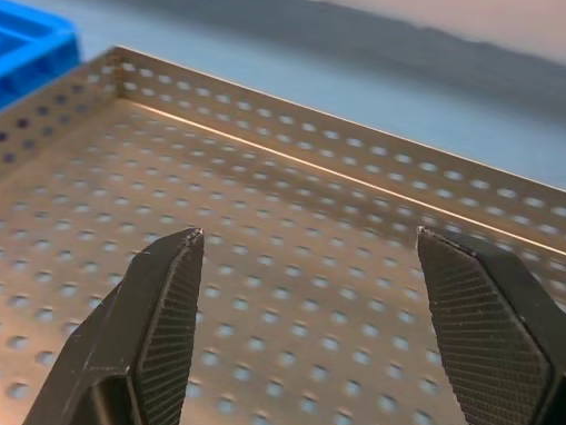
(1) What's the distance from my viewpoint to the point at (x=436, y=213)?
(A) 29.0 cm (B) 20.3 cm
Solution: A
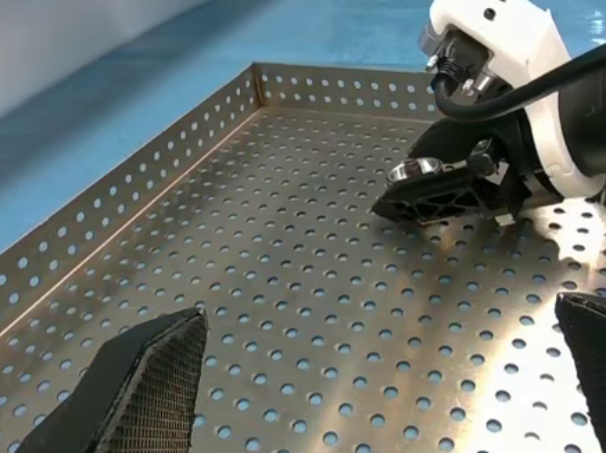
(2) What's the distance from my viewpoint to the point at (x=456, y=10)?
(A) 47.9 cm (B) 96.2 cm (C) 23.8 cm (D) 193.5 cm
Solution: C
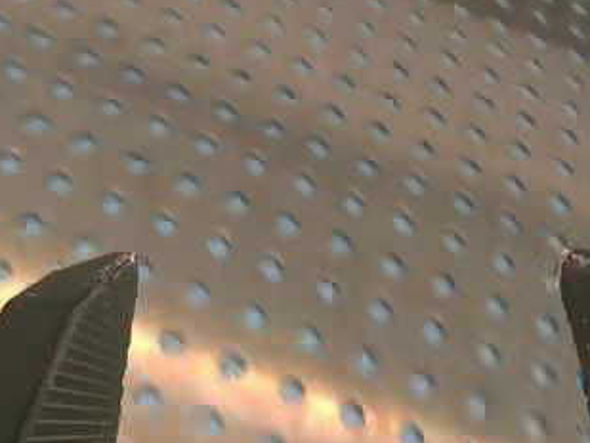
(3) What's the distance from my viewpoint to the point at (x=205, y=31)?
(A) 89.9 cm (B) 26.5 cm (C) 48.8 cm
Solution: B
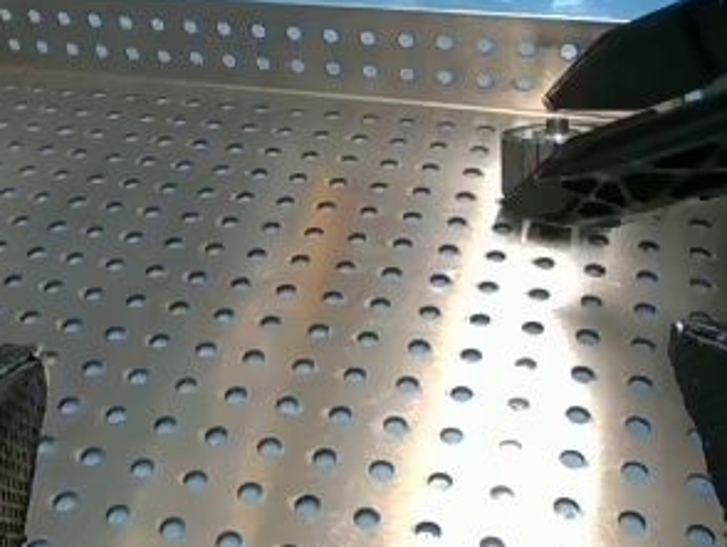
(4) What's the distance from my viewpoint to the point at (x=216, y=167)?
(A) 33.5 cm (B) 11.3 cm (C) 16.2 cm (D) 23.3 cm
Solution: A
